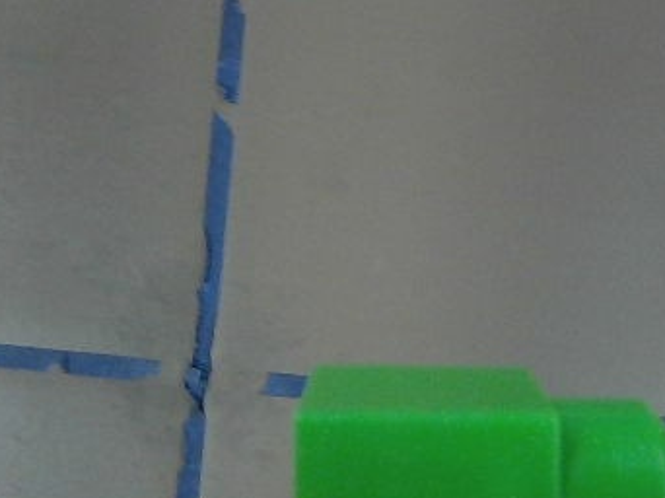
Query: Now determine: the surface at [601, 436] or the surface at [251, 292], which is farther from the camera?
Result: surface at [251, 292]
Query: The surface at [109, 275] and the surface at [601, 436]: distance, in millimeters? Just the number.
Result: 298
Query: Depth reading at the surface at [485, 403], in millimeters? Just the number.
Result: 134
